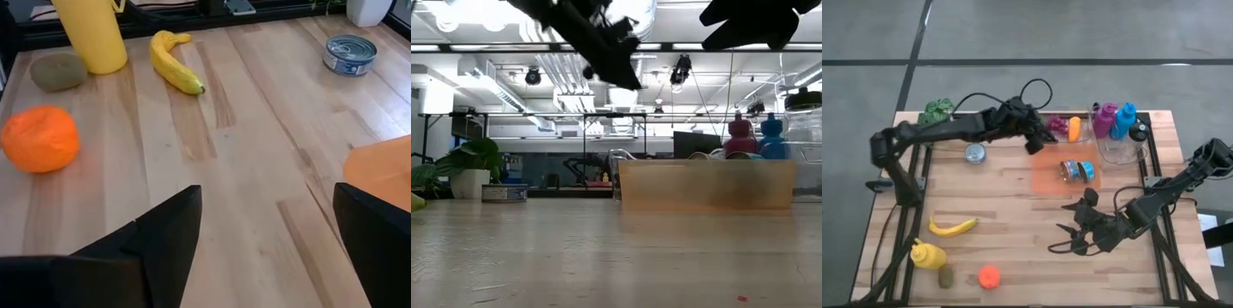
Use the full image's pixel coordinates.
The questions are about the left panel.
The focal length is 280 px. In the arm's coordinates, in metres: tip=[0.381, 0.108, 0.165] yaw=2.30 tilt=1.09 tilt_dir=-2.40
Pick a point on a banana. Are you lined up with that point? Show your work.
Banana: pixel (166, 63)
Where the gripper would land if it went straight down: (264, 307)
Error right in the image ≈ -0.137 m
Error up in the image ≈ 0.322 m
Image right, in the arm's axes = (cos(yaw), sin(yaw)) = (cos(2.30), sin(2.30)) = (-0.666, 0.746)
Image up, in the arm's axes = (-sin(yaw), cos(yaw)) = (-0.746, -0.666)
Move = error right * image right + error up * image up = -0.137 * (-0.666, 0.746) + 0.322 * (-0.746, -0.666) = (-0.149, -0.317) m
Target = tip + move = (0.381, 0.108) + (-0.149, -0.317) = (0.232, -0.209) m
Length of the move = sqrt((-0.149)^2 + (-0.317)^2) = 0.350 m
Lined up (within 0.02 m)? 0.350 >= 0.02, so no
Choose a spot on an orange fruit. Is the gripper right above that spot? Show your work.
Orange fruit: pixel (38, 136)
Where the gripper would land if it went straight down: (264, 307)
Error right in the image ≈ -0.230 m
Error up in the image ≈ 0.142 m
Image right, in the arm's axes = (cos(yaw), sin(yaw)) = (cos(2.30), sin(2.30)) = (-0.666, 0.746)
Image up, in the arm's axes = (-sin(yaw), cos(yaw)) = (-0.746, -0.666)
Move = error right * image right + error up * image up = -0.230 * (-0.666, 0.746) + 0.142 * (-0.746, -0.666) = (0.047, -0.266) m
Target = tip + move = (0.381, 0.108) + (0.047, -0.266) = (0.428, -0.158) m
Length of the move = sqrt(0.047^2 + (-0.266)^2) = 0.270 m
Lined up (within 0.02 m)? 0.270 >= 0.02, so no
